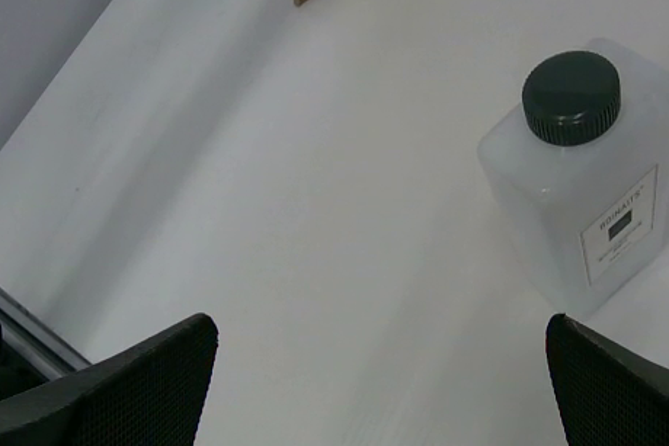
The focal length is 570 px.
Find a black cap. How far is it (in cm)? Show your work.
Pixel: (572, 95)
Opposite edges: (522, 98), (620, 98)
Size in pixels = 620 - 522 = 98 px
Real size ≈ 3.5 cm
Depth = focal length * real size / size in pixels = 570 * 3.5 / 98 = 20.4 cm
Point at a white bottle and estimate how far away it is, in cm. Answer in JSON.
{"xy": [575, 160], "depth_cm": 21.5}
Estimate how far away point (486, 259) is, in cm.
38.7
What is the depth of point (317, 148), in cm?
48.5
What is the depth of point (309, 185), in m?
0.473
